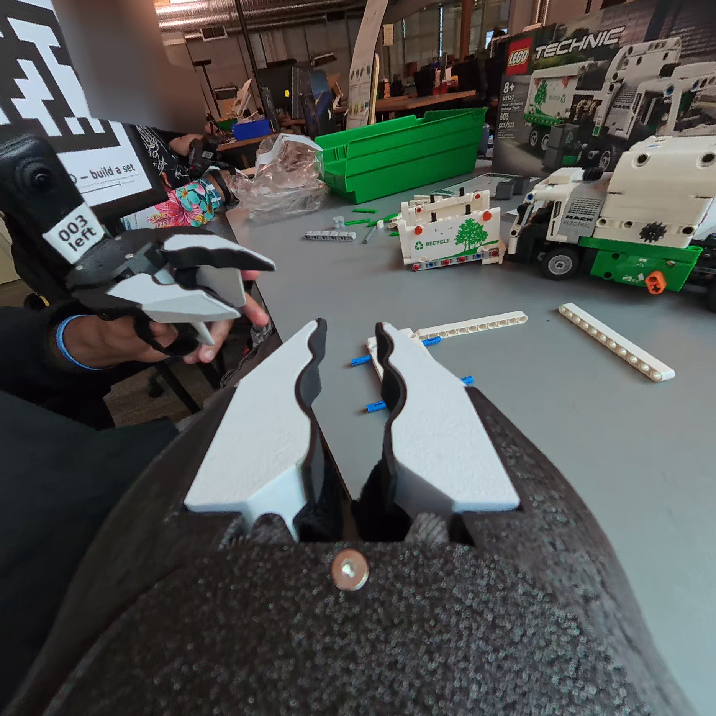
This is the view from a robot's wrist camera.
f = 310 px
**Question:** Can you tell how far point [713, 421] is from the camera (millimetres)?
**Answer:** The depth is 163 millimeters.

**Question:** How far does the camera sit from point [156, 153] (millimetres)?
**Answer:** It's about 879 millimeters away.

**Question:** Tell me how far it is between point [461, 347] and point [156, 153]. Measure in millimetres.
**Answer:** Just about 1090 millimeters.

**Question:** Give me the depth of point [421, 469]. Measure in millimetres.
**Answer:** Maybe 70 millimeters.

